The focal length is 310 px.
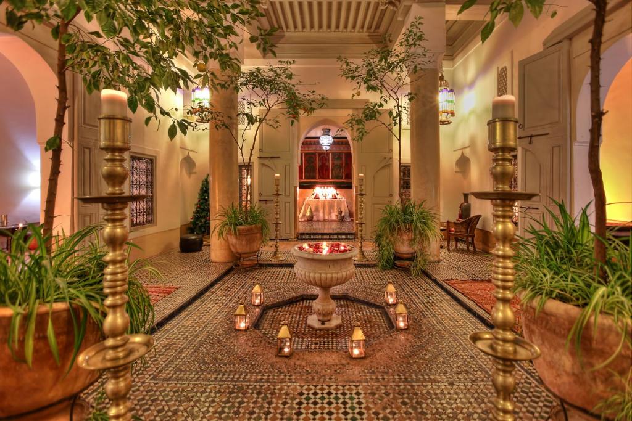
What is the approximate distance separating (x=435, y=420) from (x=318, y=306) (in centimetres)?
144

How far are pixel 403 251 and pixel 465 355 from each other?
2511 millimetres

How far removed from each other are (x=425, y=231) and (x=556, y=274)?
3345 mm

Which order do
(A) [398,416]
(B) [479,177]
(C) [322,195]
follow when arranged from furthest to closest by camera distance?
1. (C) [322,195]
2. (B) [479,177]
3. (A) [398,416]

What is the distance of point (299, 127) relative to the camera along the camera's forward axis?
827 centimetres

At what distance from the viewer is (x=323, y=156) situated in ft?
46.2

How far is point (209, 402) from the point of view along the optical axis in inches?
70.6

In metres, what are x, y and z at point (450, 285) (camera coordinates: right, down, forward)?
(1.66, 0.93, 3.87)

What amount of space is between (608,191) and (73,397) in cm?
647

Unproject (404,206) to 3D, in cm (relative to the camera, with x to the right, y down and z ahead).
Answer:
(139, -7, 490)

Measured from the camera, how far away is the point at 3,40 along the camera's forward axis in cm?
327

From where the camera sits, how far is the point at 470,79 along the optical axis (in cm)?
673

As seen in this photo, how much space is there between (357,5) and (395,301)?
546 cm

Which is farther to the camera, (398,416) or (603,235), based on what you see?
(398,416)

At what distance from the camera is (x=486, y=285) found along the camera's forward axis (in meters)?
3.88

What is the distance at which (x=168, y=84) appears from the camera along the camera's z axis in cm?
134

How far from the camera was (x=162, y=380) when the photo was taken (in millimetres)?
1987

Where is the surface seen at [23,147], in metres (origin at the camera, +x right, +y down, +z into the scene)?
(-5.69, -1.24, 6.08)

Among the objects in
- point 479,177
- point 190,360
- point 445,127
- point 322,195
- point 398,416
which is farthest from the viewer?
point 322,195

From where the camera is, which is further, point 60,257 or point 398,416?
point 398,416

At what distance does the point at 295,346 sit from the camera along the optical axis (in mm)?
2520

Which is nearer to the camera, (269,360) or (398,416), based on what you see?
(398,416)

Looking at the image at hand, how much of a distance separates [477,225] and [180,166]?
21.9ft
